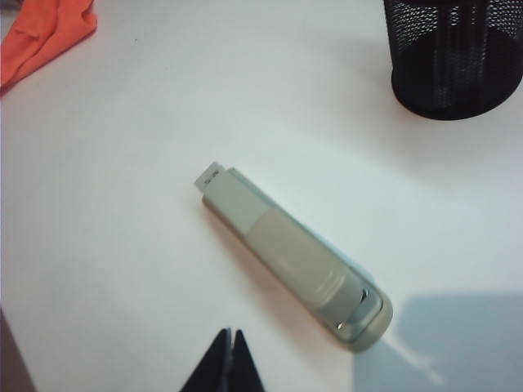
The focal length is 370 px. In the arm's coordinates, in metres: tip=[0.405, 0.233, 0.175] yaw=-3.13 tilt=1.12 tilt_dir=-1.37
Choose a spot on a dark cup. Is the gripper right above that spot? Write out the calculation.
Dark cup: at (456, 49)
Where the gripper would land: (344, 382)
Offset right in the image ≈ 0.091 m
Offset up in the image ≈ 0.165 m
Image right, in the arm's axes = (cos(yaw), sin(yaw)) = (cos(-3.13), sin(-3.13)) = (-1.000, -0.012)
Image up, in the arm's axes = (-sin(yaw), cos(yaw)) = (0.012, -1.000)
Move = offset right × image right + offset up × image up = 0.091 × (-1.000, -0.012) + 0.165 × (0.012, -1.000) = (-0.089, -0.166) m
New position = tip + move = (0.405, 0.233) + (-0.089, -0.166) = (0.316, 0.067) m
Distance to move = √((-0.089)² + (-0.166)²) = 0.188 m
Lined up (within 0.02 m)? 0.188 ≥ 0.02, so no
